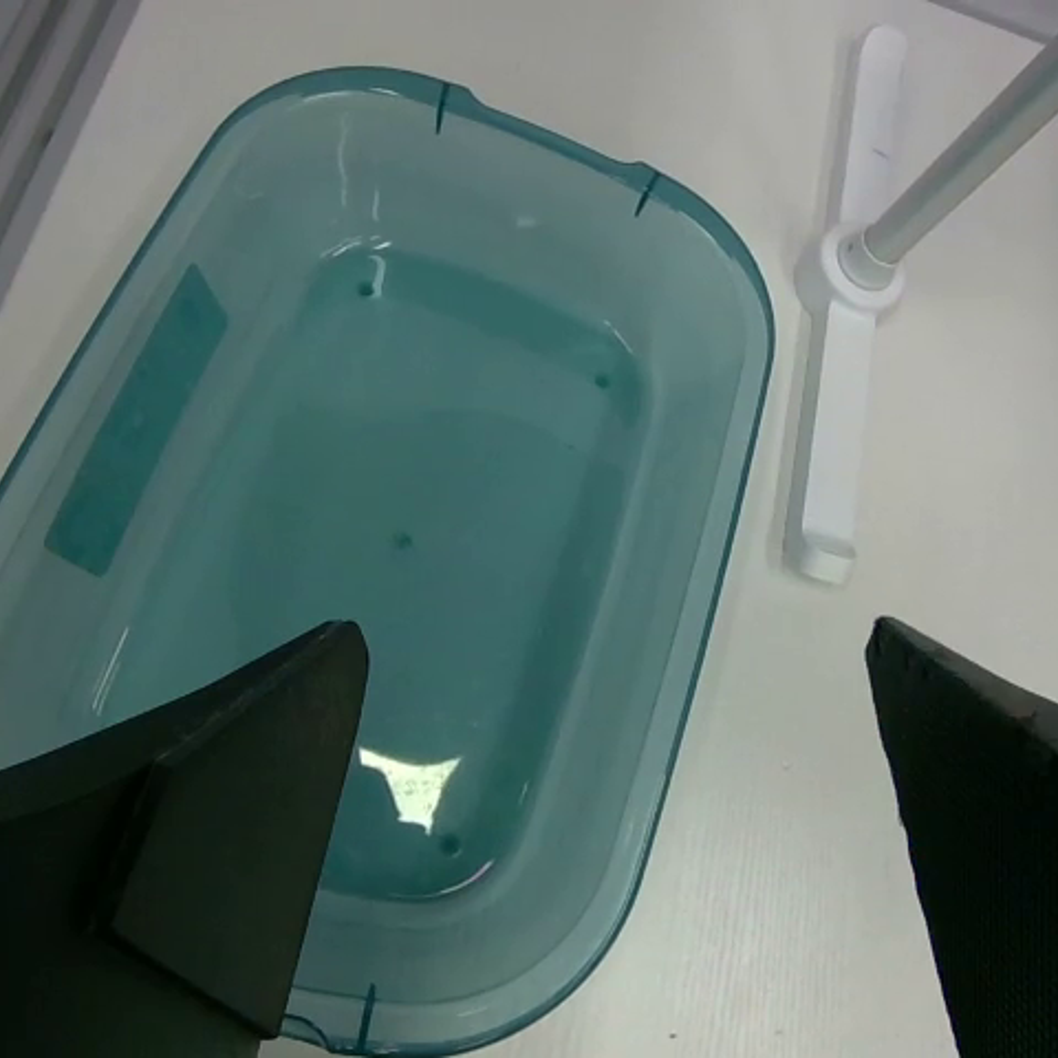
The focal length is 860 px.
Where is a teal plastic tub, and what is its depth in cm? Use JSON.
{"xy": [741, 331], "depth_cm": 38.2}
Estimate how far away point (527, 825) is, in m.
0.371
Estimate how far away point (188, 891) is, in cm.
9.0
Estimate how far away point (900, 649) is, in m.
0.133
